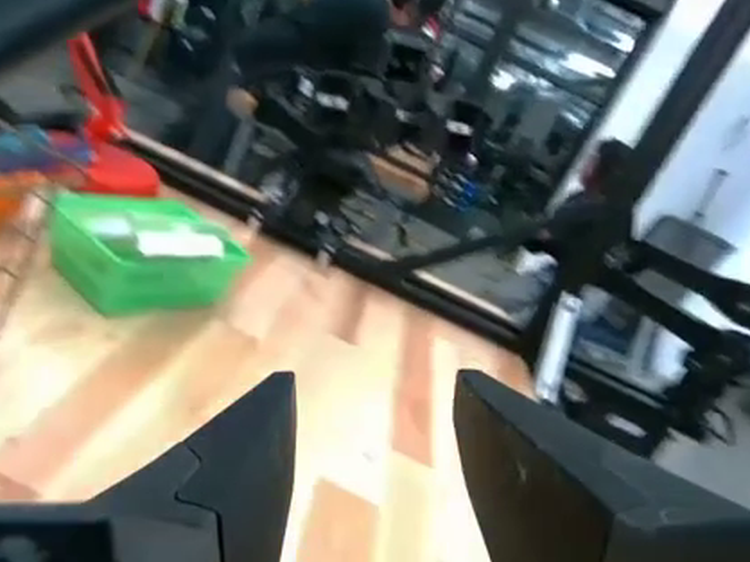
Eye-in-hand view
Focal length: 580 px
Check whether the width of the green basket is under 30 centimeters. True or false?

true

